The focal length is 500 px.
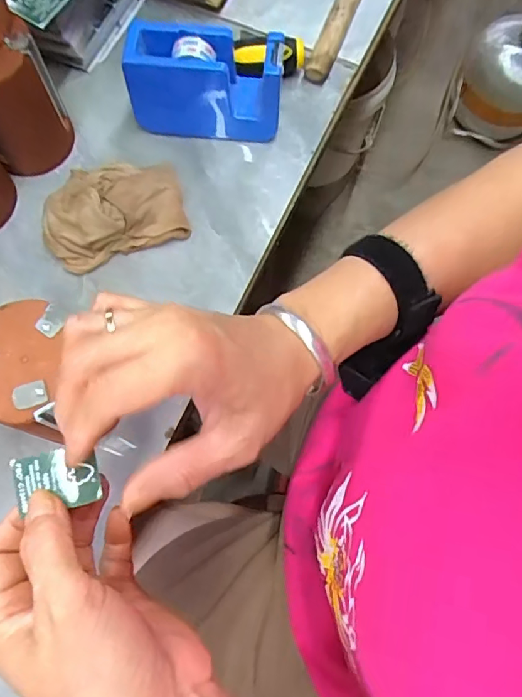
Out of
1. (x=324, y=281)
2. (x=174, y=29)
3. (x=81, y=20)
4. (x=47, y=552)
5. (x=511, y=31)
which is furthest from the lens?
(x=511, y=31)

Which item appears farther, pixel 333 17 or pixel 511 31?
pixel 511 31

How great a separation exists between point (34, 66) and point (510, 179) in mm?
346

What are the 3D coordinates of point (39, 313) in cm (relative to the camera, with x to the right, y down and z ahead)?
(-13.8, -2.2, 30.9)

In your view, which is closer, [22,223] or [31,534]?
[31,534]

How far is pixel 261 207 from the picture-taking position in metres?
0.451

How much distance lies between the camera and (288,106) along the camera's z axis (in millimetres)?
479

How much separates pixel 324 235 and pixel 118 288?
0.879 meters

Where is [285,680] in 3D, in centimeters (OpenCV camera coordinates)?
(2.0, 28.0, 41.0)

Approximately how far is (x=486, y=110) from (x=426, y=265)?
1160 mm

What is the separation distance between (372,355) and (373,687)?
18.3 centimetres

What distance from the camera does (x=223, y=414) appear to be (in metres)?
0.240

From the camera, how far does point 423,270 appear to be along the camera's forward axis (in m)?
0.290

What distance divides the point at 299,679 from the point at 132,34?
1.801 ft

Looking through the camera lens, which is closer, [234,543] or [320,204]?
[234,543]

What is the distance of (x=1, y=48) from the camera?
364 mm

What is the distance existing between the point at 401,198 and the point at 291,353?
1183 mm

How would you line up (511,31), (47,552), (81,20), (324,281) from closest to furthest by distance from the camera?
(47,552) < (324,281) < (81,20) < (511,31)

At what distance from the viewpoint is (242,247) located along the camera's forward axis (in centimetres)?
44.1

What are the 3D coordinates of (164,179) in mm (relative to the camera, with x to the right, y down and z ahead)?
(-84, -146, 437)

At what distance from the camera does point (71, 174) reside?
44.8 cm

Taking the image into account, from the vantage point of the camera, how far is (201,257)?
0.436m

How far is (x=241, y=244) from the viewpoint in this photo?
0.442 m
